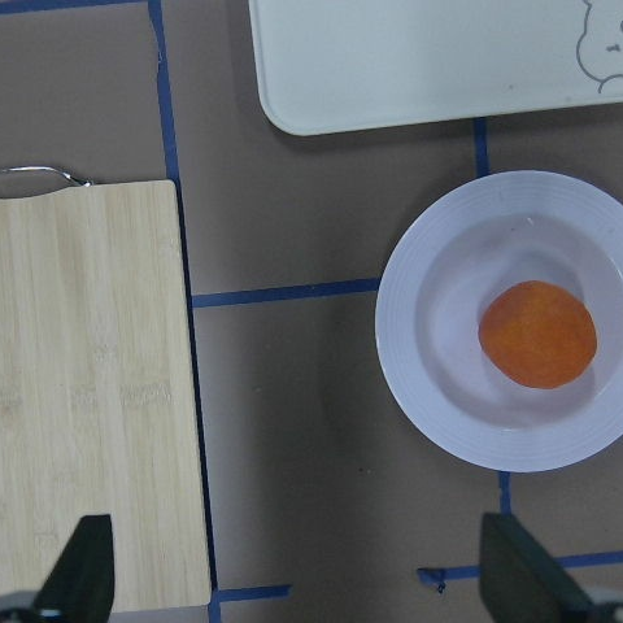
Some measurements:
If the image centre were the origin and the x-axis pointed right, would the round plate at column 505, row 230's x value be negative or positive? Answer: Positive.
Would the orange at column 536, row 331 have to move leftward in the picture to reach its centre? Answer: Yes.
